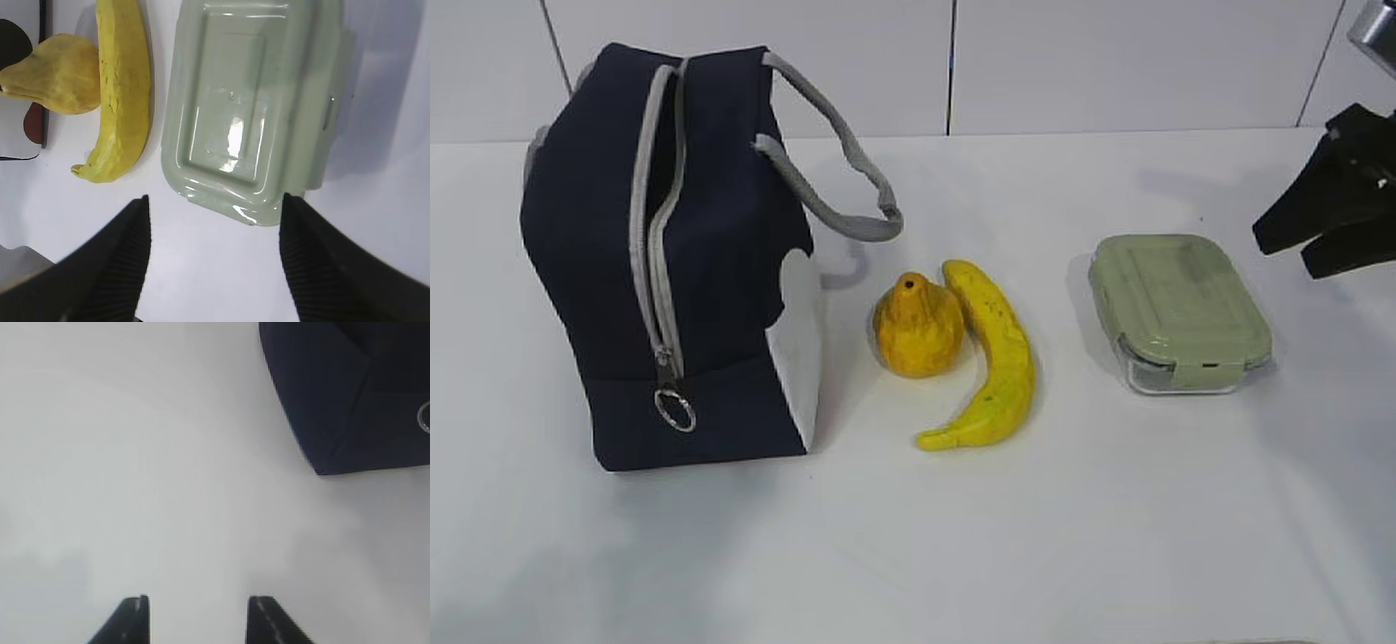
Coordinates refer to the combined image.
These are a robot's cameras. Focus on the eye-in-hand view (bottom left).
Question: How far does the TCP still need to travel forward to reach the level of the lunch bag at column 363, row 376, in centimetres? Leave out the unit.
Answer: 23.5

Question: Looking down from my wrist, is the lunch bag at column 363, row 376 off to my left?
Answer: no

